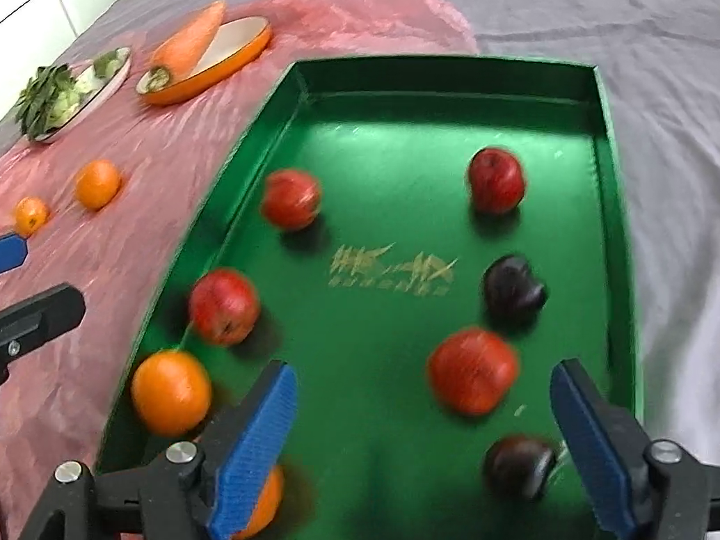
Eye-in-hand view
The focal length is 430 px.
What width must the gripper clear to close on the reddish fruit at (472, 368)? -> 31 millimetres
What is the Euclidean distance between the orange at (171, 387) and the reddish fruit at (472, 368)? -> 126 millimetres
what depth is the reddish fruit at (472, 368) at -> 150 millimetres
